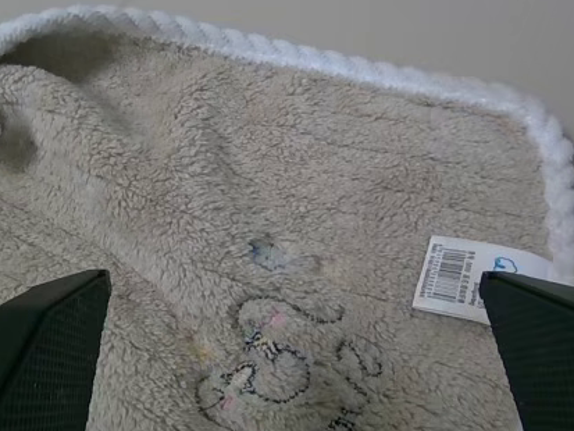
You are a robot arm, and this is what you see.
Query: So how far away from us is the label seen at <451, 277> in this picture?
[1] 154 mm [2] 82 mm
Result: [1] 154 mm
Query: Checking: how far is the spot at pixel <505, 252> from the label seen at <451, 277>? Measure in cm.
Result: 1.6 cm
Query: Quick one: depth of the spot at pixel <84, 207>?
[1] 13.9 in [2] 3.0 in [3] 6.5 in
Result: [3] 6.5 in
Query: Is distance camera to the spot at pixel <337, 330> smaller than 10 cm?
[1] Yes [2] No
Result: [2] No
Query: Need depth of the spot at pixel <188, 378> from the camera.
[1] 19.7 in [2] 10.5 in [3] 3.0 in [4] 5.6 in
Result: [4] 5.6 in
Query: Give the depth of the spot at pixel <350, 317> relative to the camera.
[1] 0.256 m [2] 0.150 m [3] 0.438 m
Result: [2] 0.150 m
